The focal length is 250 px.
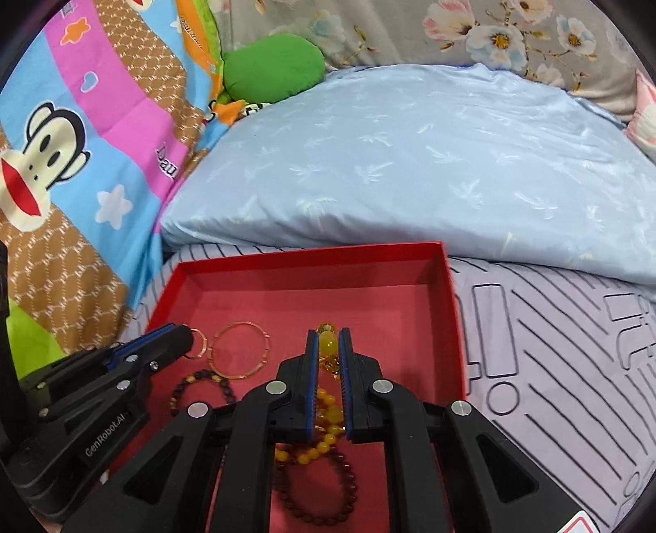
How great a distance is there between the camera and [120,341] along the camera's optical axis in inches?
9.61

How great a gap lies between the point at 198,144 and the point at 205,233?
0.284 m

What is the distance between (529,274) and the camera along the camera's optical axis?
0.171 metres

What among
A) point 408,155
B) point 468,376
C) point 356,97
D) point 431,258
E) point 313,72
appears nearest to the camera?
point 468,376

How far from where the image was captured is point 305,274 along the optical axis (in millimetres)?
206

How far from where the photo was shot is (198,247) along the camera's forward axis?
0.312 meters

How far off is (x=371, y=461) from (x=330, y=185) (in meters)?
0.248

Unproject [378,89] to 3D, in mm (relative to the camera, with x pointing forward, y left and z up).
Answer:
(488, -119, 451)

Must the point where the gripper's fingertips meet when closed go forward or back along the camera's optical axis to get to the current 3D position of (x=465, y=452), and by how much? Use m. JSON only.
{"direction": "back", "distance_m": 0.086}

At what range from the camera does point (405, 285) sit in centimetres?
19.9

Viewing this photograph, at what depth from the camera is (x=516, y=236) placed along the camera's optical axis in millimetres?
171

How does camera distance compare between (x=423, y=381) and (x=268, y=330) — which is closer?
(x=423, y=381)

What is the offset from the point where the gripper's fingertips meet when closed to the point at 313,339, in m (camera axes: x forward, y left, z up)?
(-0.023, 0.008, 0.009)

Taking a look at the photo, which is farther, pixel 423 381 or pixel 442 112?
pixel 442 112

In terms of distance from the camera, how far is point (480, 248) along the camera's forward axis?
0.187 meters

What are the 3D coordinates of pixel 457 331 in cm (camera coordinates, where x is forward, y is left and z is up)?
(12.2, -6.9, -2.9)

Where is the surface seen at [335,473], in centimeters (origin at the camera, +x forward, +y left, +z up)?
(12.6, -0.4, -12.6)

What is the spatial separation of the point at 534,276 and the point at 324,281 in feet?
0.616

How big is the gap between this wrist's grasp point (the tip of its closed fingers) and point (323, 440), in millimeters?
67

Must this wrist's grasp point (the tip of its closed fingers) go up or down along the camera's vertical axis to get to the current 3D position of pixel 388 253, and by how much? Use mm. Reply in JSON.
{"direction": "up", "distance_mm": 53}

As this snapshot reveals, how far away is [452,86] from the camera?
0.449 metres

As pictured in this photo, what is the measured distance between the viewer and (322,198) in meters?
0.242

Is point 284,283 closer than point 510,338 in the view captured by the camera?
No

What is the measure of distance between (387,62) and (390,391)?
0.967 metres

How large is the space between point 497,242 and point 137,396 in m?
0.256

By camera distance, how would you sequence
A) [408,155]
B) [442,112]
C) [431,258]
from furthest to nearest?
[442,112], [408,155], [431,258]

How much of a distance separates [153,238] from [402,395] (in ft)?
1.314
